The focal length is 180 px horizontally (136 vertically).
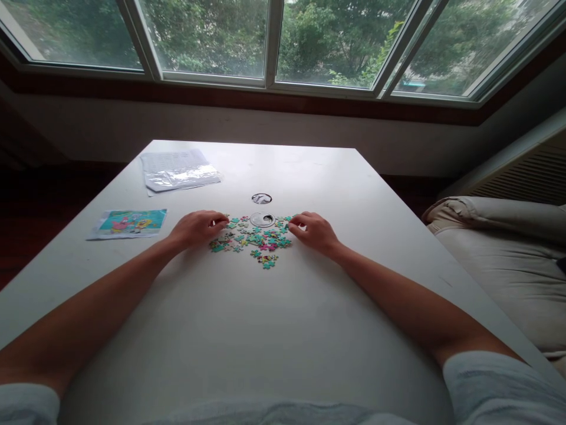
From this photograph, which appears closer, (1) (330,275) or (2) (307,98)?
(1) (330,275)

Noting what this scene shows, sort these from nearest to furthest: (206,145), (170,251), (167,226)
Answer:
(170,251) → (167,226) → (206,145)

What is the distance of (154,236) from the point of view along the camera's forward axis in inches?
16.35

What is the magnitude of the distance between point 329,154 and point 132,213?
2.534 ft

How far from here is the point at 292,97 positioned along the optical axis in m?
1.213

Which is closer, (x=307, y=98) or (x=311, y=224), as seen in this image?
(x=311, y=224)

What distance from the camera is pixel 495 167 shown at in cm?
156.4

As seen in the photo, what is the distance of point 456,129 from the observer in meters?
1.554

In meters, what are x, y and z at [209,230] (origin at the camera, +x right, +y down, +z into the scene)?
(-0.158, 0.052, 0.381)

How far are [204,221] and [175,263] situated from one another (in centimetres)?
13.0

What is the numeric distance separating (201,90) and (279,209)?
1.288m

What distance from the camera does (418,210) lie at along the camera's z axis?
1.900m

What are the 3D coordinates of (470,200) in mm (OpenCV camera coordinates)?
(1092, -94, 1165)

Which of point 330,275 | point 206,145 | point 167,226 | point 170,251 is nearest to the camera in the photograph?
point 170,251

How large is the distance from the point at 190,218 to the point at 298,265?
260mm

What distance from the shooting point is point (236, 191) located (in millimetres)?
559

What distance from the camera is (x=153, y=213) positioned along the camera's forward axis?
46.0 centimetres

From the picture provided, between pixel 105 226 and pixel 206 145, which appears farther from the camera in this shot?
pixel 206 145

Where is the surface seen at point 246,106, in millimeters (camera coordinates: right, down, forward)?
(-258, -972, 1248)

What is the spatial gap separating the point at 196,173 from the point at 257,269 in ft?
1.519

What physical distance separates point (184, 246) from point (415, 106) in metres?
1.847

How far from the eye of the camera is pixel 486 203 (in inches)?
44.58

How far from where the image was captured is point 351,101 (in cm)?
126.6
